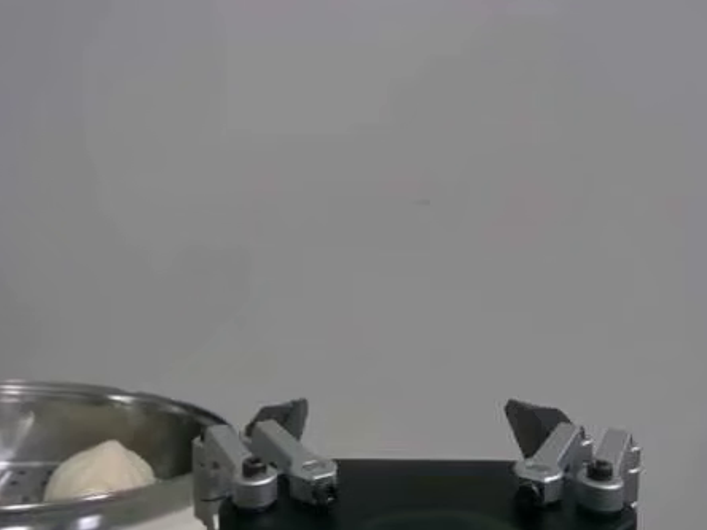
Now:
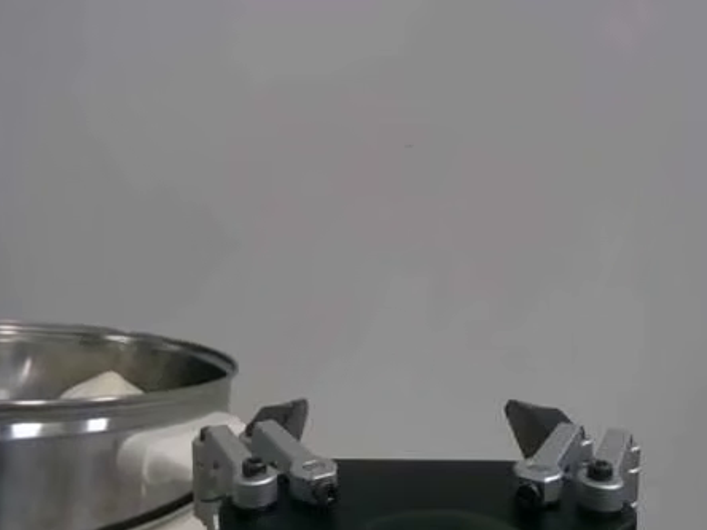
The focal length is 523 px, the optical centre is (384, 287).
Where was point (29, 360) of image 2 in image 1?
[35, 420]
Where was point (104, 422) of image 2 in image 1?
[93, 520]
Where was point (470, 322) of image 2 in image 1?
[478, 382]
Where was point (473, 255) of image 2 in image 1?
[482, 314]
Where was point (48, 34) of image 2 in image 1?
[73, 84]
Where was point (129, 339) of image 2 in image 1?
[133, 399]
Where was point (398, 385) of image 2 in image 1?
[405, 444]
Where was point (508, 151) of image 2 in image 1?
[518, 210]
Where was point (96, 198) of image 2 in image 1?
[112, 243]
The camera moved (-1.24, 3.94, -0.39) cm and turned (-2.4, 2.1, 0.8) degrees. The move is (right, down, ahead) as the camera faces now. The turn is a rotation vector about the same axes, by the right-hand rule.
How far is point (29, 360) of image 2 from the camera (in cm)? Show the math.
Match in image 1: (35, 420)
Lens distortion: small
With the camera's turn undone = (35, 420) rotated by (2.4, -2.1, -0.8) degrees = (12, 405)
Shift in y = 405 - 360 = 45 px
Pixels from centre = 405 - 287 = 118 px
Depth = (focal length × move down - pixels from centre × move ahead) / shift = (523 × 3.94 - 118 × (-0.39)) / 45 = (2060.62 - (-46.02)) / 45 = 2106.64 / 45 = 46.8 cm
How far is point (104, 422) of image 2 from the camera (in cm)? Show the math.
Match in image 1: (93, 520)
Lens distortion: small
With the camera's turn undone = (93, 520) rotated by (2.4, -2.1, -0.8) degrees = (76, 503)
Shift in y = 503 - 422 = 81 px
Pixels from centre = 503 - 287 = 216 px
Depth = (focal length × move down - pixels from centre × move ahead) / shift = (523 × 3.94 - 216 × (-0.39)) / 81 = (2060.62 - (-84.24)) / 81 = 2144.86 / 81 = 26.5 cm
